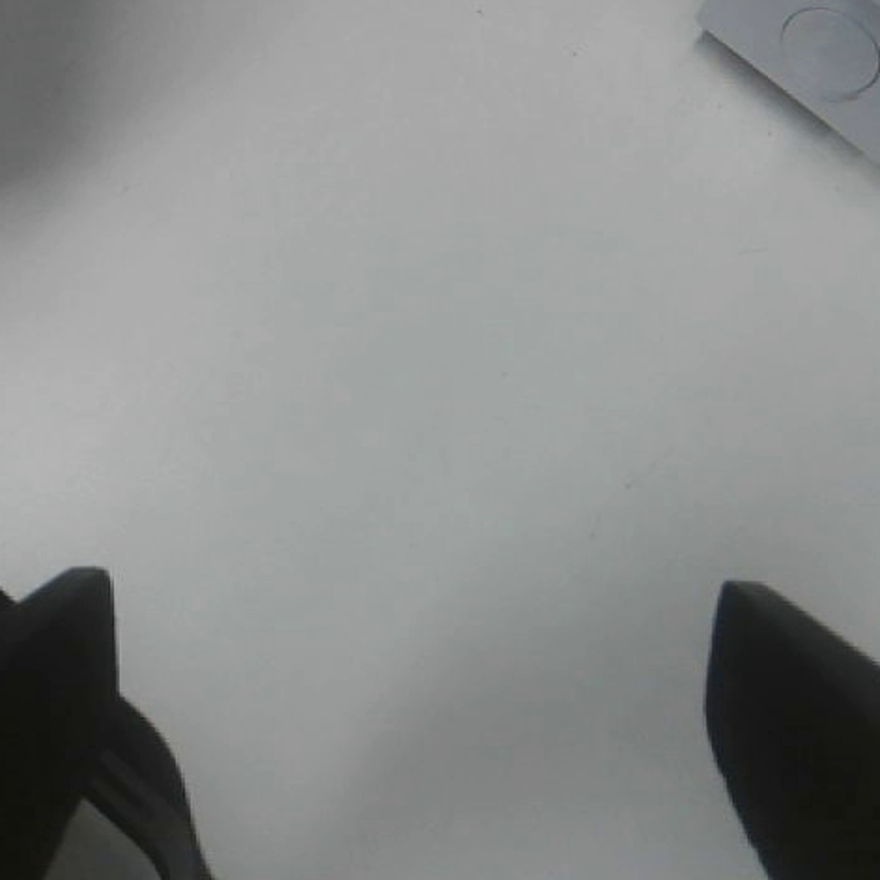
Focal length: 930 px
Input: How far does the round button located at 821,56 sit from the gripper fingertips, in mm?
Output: 283 mm
